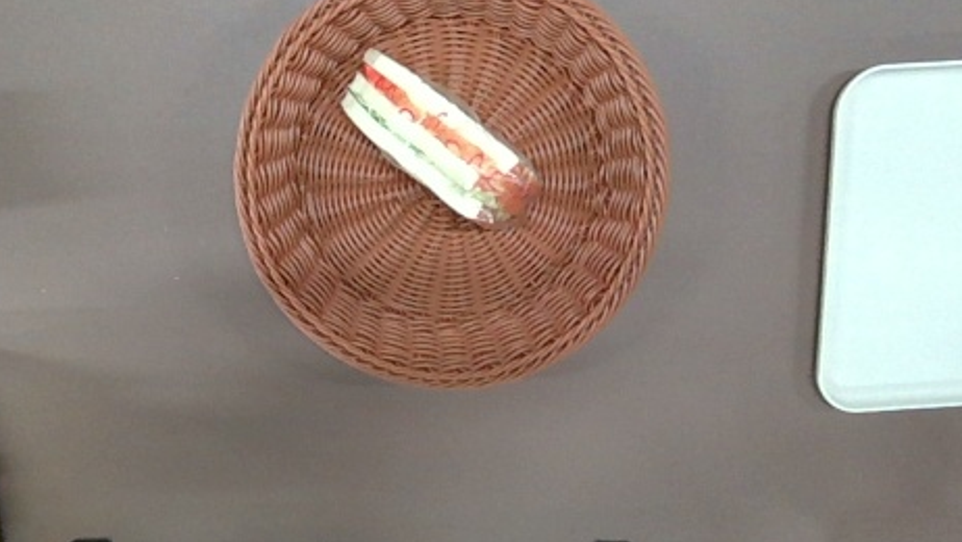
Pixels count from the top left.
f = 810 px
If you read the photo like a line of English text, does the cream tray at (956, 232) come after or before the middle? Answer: after
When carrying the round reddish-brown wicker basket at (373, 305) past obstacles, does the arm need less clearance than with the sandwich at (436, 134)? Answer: no
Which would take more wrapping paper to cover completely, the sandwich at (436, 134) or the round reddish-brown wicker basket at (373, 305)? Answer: the round reddish-brown wicker basket
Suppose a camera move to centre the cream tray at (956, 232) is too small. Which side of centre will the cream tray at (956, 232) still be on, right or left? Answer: right
